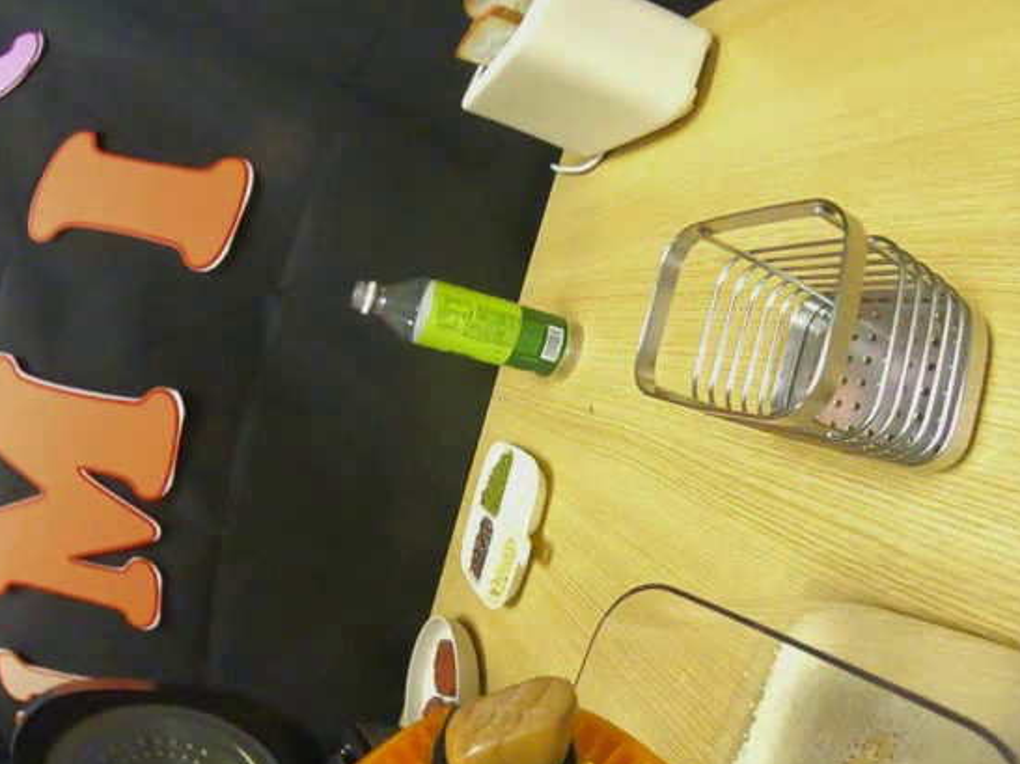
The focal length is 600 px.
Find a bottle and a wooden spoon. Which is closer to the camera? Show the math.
Bottle: at (468, 323), depth ≈ 48.6 cm
Wooden spoon: at (510, 738), depth ≈ 10.4 cm
Comparison: 10.4 < 48.6
Closer to the camera: wooden spoon
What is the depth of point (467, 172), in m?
0.713
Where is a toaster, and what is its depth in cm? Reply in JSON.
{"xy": [588, 64], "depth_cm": 34.7}
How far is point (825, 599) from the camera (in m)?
0.229
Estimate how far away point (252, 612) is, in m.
0.751
